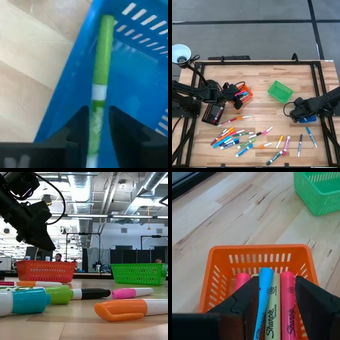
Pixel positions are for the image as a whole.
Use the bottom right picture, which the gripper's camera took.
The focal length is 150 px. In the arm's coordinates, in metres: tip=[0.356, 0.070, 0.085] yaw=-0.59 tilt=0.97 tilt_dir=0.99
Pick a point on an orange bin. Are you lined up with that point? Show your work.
Orange bin: pixel (254, 249)
Spot straight below the gripper: (275, 312)
Offset right in the picture ≈ -0.023 m
Offset up in the picture ≈ 0.059 m
Picture right, in the arm's axes = (cos(yaw), sin(yaw)) = (cos(-0.59), sin(-0.59)) = (0.831, -0.556)
Picture up, in the arm's axes = (-sin(yaw), cos(yaw)) = (0.556, 0.831)
Move = offset right × picture right + offset up × picture up = -0.023 × (0.831, -0.556) + 0.059 × (0.556, 0.831) = (0.014, 0.062) m
Target = tip + move = (0.356, 0.070) + (0.014, 0.062) = (0.370, 0.132) m
Distance to move = √(0.014² + 0.062²) = 0.064 m
Lined up (within 0.02 m)? 0.064 ≥ 0.02, so no
